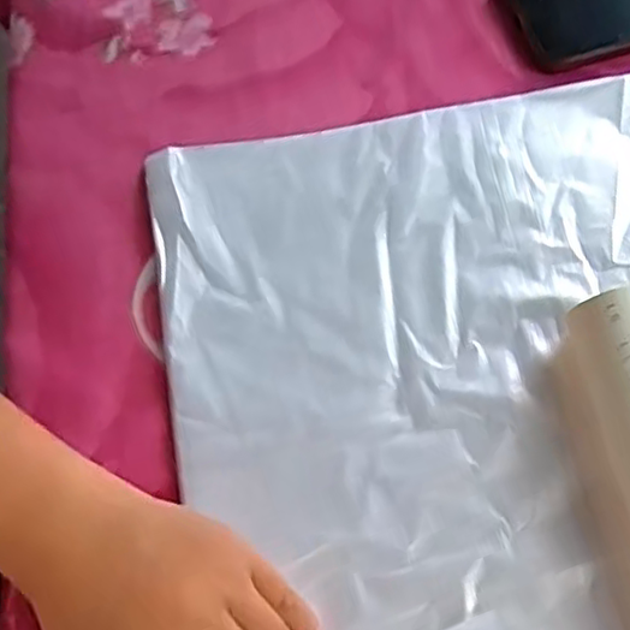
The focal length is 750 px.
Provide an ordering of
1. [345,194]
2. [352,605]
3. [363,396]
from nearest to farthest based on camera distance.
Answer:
[352,605]
[363,396]
[345,194]

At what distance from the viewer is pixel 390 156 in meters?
0.399

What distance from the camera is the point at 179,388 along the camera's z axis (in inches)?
14.01

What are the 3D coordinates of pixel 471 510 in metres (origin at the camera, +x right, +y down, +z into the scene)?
(0.070, 0.087, 0.318)

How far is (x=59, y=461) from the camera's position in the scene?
29.6 cm

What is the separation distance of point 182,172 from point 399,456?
0.185 meters

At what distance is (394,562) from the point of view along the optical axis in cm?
31.6

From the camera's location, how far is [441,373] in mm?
347

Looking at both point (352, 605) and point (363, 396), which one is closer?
point (352, 605)

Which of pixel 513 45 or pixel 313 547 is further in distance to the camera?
pixel 513 45

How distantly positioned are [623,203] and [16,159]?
0.323 metres

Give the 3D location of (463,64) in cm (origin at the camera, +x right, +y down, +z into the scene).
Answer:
(8.5, -13.9, 43.1)

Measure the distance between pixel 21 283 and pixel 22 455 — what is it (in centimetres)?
13.9

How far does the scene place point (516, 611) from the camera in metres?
0.301

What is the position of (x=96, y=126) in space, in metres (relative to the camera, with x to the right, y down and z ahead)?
(-0.115, -0.099, 0.434)

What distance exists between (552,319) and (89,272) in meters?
0.233

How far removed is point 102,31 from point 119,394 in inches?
8.72

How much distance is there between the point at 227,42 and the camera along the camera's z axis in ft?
1.480

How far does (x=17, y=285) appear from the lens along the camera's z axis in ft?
1.331

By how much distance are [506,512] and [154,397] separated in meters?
0.173

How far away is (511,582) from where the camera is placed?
0.305 metres

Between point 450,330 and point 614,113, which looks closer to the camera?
point 450,330

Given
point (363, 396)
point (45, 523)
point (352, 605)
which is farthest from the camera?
point (363, 396)
